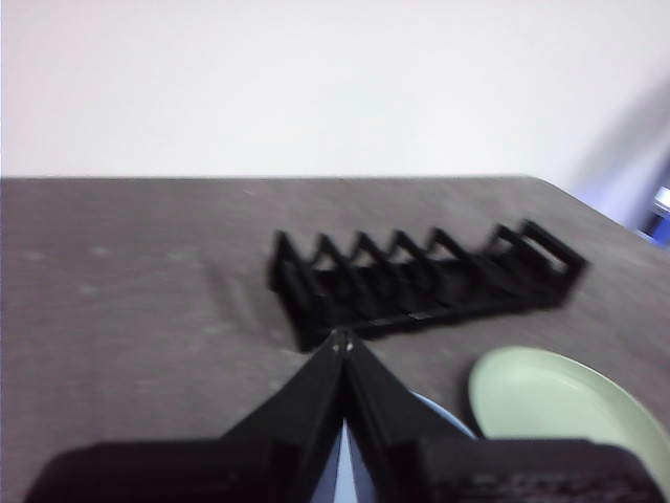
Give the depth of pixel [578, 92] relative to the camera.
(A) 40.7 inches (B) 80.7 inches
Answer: A
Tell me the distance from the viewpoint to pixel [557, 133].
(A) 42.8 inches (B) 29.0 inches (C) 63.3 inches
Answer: A
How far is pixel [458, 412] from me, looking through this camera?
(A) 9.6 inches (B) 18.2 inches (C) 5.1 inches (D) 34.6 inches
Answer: B
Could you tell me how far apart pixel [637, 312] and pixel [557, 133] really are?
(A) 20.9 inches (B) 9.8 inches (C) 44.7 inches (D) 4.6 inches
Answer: A
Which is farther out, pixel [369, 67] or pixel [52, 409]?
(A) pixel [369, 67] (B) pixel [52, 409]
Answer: A
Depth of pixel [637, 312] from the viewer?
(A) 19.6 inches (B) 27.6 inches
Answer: B
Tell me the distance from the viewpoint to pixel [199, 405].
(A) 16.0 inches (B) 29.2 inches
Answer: A
